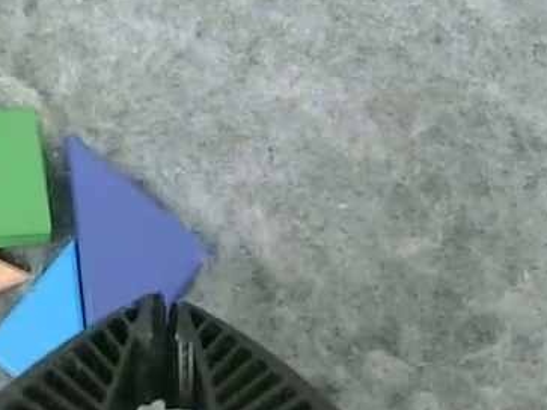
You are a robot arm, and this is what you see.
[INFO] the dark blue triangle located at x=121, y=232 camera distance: 17.0 cm
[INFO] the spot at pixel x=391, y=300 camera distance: 19.2 cm
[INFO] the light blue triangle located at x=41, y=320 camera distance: 15.9 cm
